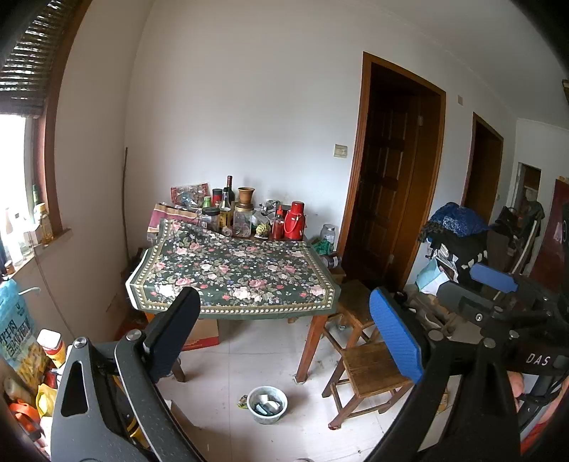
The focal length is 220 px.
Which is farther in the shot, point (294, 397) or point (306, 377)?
point (306, 377)

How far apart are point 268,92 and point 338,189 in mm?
782

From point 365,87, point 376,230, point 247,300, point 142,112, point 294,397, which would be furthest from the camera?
point 376,230

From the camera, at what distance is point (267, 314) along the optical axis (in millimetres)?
725

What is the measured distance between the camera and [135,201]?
120.4cm

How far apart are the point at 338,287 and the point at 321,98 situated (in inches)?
43.86

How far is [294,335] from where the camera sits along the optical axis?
4.574 ft

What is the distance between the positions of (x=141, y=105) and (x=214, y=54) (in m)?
0.557

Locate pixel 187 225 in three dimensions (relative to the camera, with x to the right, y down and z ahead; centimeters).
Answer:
(-45.7, -1.6, 96.1)

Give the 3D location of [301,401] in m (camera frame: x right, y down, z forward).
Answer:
(0.091, 0.933, 0.907)

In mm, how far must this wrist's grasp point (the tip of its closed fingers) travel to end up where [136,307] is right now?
784

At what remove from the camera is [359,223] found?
2.465 metres

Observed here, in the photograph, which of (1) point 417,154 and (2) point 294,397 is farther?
(1) point 417,154

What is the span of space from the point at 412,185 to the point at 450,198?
0.430 meters

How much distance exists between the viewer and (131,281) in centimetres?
61.8

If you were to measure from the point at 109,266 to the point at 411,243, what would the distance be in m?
2.385

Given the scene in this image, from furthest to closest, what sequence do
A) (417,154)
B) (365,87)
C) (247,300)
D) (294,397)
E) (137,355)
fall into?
(417,154) > (365,87) > (294,397) > (247,300) > (137,355)

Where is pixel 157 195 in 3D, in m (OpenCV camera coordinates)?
(-0.819, -0.215, 1.231)

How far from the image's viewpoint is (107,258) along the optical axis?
3.207ft

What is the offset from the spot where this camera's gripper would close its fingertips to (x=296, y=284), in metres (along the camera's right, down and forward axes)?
(0.043, 0.162, 0.626)

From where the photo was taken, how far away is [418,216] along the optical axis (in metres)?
1.698

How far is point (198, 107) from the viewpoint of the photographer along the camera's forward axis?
3.577 feet

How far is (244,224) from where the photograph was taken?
109.5cm

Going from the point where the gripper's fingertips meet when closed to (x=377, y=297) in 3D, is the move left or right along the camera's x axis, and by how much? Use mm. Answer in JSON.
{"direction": "right", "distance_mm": 50}

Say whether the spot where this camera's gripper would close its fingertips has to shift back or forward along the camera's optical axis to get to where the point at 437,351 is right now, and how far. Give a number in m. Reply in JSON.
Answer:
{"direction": "back", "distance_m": 0.069}

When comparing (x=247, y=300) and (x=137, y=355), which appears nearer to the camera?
(x=137, y=355)

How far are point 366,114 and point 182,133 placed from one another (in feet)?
3.902
